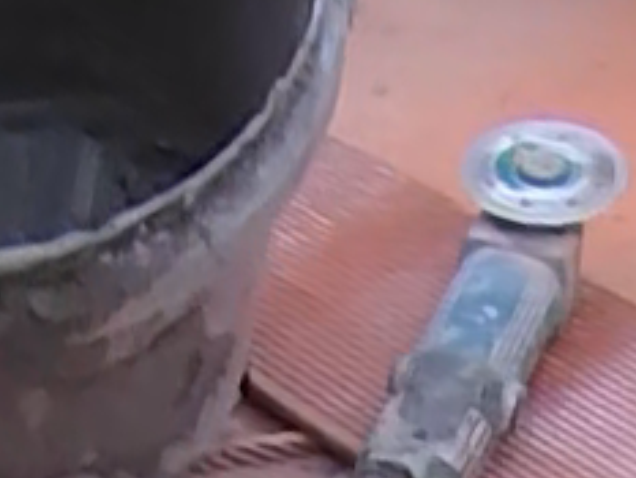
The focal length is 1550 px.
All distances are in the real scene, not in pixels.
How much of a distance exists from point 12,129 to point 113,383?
0.30m

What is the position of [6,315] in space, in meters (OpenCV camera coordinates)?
(-0.109, 0.027, 0.562)

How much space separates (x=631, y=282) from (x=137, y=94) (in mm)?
342

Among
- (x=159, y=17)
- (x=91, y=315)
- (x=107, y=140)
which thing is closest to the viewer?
(x=91, y=315)

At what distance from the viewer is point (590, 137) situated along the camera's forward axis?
0.92m

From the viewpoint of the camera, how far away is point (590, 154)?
36.13 inches

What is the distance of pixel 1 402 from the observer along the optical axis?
2.097 feet

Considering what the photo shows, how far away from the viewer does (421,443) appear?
2.541 ft

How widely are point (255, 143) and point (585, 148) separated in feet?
1.30

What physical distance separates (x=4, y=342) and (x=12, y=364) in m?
0.01

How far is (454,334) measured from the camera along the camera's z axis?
848 millimetres

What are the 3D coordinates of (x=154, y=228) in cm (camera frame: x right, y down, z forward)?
(-5.7, -0.4, 55.7)

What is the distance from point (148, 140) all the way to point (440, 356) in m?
0.21

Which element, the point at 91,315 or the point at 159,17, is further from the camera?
the point at 159,17

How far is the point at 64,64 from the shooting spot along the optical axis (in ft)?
2.98

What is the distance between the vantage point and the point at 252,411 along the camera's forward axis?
906mm

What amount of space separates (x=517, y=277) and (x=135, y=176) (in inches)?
9.17

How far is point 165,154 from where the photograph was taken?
89.8cm

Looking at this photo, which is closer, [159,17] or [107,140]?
[159,17]

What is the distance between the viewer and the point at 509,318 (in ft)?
2.82

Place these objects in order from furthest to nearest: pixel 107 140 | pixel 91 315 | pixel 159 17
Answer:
pixel 107 140, pixel 159 17, pixel 91 315

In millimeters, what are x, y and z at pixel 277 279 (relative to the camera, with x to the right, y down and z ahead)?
(-26, 27, 1010)
